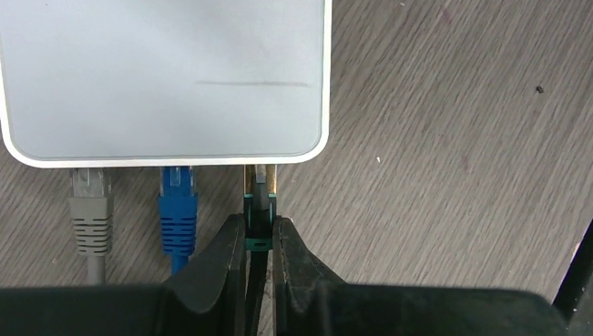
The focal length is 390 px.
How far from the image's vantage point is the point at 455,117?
19.4 centimetres

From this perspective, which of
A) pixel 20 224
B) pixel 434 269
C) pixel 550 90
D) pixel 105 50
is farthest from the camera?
pixel 550 90

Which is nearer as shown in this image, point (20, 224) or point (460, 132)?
point (20, 224)

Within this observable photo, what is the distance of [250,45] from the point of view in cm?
12.1

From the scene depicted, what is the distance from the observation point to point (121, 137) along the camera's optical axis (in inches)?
4.64

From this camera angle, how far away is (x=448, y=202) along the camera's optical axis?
0.188m

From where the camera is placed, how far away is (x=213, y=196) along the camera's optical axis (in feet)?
0.548

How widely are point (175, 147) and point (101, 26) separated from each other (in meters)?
0.041

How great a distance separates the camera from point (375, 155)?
0.184m

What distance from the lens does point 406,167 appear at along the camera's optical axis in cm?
18.6

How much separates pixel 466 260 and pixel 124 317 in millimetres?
183

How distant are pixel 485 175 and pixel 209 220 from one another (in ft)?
0.430

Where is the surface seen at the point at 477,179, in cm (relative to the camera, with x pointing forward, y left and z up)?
(19.2, -8.5, -0.6)

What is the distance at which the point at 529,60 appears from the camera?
0.672ft

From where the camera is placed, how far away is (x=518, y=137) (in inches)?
7.83

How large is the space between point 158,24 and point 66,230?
0.096m

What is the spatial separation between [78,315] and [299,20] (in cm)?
11.0

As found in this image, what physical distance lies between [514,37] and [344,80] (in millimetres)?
91

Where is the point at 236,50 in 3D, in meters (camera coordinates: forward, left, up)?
(0.120, 0.019, 0.036)

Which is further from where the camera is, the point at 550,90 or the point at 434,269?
the point at 550,90

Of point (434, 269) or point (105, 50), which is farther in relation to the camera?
point (434, 269)

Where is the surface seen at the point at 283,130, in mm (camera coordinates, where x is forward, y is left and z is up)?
(127, 4, 12)

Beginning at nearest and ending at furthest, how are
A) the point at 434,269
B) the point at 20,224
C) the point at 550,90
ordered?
the point at 20,224, the point at 434,269, the point at 550,90
